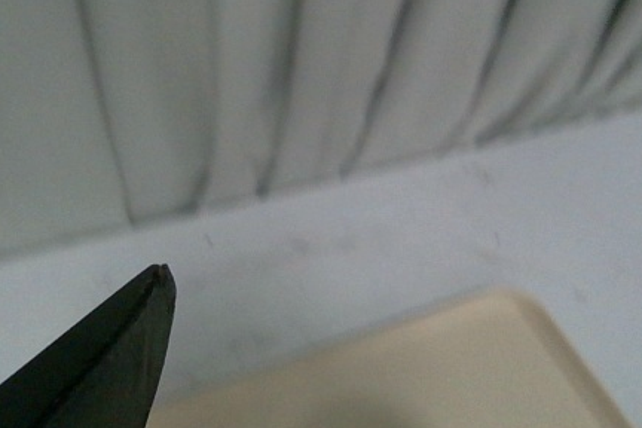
Question: Fingertips to the plate at pixel (504,390), what's the distance?
a: 49.6 cm b: 32.8 cm c: 75.0 cm d: 21.7 cm
Answer: b

